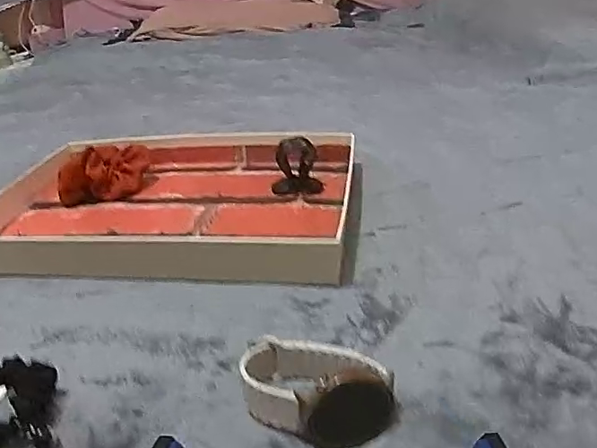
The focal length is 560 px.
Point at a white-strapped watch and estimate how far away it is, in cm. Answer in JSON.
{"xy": [345, 402], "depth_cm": 25.1}
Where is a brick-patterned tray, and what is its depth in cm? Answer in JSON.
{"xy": [205, 216], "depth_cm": 46.8}
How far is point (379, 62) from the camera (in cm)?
103.3
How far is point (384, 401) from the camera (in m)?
0.258
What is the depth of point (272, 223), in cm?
45.1
